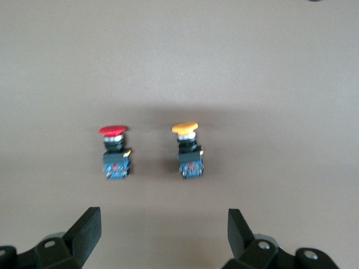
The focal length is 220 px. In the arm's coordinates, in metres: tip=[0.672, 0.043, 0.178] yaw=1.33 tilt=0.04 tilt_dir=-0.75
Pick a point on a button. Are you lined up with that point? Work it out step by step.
Button: at (115, 152)
Going straight down, the gripper lands at: (175, 155)
Error right in the image ≈ -0.091 m
Error up in the image ≈ 0.010 m
Image right, in the arm's axes = (cos(yaw), sin(yaw)) = (cos(1.33), sin(1.33)) = (0.238, 0.971)
Image up, in the arm's axes = (-sin(yaw), cos(yaw)) = (-0.971, 0.238)
Move = error right × image right + error up × image up = -0.091 × (0.238, 0.971) + 0.010 × (-0.971, 0.238) = (-0.031, -0.086) m
Target = tip + move = (0.672, 0.043) + (-0.031, -0.086) = (0.641, -0.043) m
Distance to move = √((-0.031)² + (-0.086)²) = 0.091 m
Lined up (within 0.02 m)? 0.091 ≥ 0.02, so no
